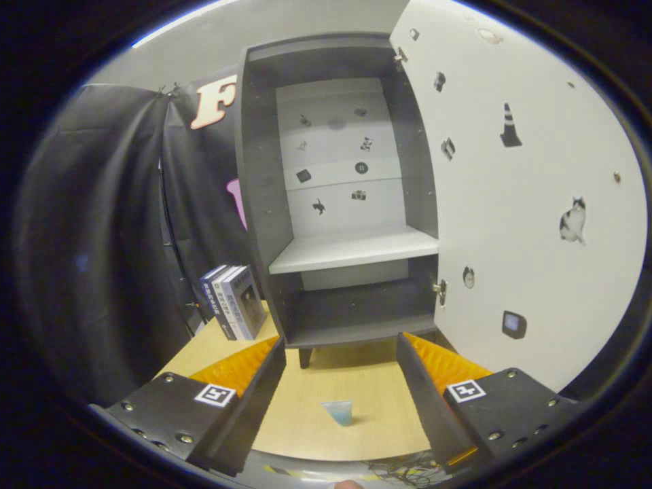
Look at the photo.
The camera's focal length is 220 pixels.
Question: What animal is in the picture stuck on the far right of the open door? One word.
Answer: Cat

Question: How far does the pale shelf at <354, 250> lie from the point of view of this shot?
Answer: 46.1 cm.

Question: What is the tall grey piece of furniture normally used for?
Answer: Storing things

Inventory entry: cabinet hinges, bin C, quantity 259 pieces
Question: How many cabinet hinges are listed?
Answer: The entry lists 259 pieces.

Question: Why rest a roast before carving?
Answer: To keep it juicy

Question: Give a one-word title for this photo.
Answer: Cupboard

